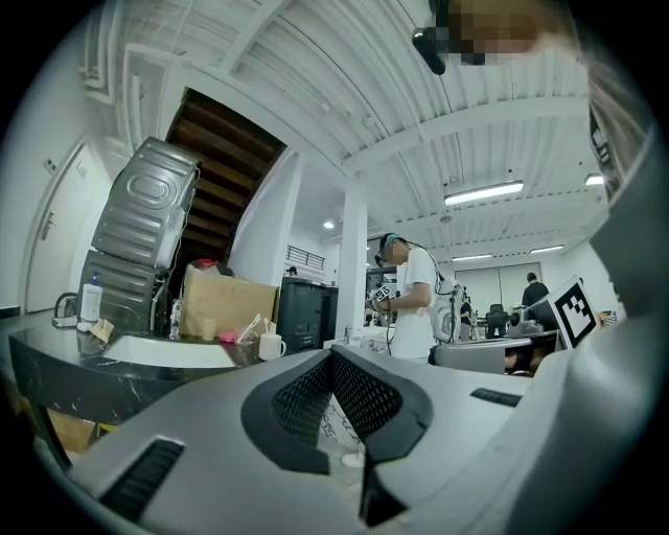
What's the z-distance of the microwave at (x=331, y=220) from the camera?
I don't see the microwave anywhere in the frame.

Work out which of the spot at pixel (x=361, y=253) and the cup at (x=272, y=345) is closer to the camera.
The cup at (x=272, y=345).

